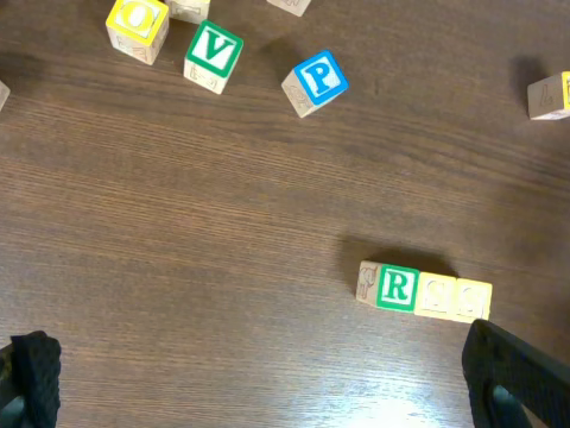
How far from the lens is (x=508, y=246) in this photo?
0.341 meters

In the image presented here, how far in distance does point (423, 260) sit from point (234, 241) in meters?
0.153

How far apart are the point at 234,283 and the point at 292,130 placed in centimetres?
12.1

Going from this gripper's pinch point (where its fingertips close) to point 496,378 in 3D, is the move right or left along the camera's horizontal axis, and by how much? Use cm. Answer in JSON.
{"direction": "right", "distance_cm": 5.3}

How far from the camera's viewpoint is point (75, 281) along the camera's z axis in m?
0.244

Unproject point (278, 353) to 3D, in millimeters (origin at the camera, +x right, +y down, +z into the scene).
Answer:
(-5, 102, 281)

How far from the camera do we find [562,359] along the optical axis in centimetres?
35.1

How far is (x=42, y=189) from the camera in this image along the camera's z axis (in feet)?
0.790

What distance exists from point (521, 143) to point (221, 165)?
0.261m

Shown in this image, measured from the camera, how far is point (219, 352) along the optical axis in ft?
0.884

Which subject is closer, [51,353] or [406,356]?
[51,353]

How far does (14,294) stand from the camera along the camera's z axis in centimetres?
23.4

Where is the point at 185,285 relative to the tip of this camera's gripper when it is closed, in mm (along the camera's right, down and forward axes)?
(-60, 16, 170)

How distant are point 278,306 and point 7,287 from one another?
182mm

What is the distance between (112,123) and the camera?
25.5cm

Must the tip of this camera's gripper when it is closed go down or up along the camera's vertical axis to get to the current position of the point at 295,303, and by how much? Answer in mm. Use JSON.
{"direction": "down", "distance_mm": 32}

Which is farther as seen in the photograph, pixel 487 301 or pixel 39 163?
pixel 487 301

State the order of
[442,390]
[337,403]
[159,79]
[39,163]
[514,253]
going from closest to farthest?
[39,163]
[159,79]
[337,403]
[442,390]
[514,253]

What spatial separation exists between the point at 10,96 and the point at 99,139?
0.205ft

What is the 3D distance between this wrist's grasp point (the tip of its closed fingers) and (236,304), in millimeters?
184

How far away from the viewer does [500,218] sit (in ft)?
1.114

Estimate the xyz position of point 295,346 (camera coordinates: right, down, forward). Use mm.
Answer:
(7, 97, 285)

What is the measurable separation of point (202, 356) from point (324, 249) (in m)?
0.117

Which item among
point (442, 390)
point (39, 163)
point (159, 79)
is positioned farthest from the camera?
point (442, 390)

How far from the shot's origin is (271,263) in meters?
0.283

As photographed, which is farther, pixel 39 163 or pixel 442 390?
pixel 442 390

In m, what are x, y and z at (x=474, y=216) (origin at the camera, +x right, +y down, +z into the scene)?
(0.155, 0.002, 0.332)
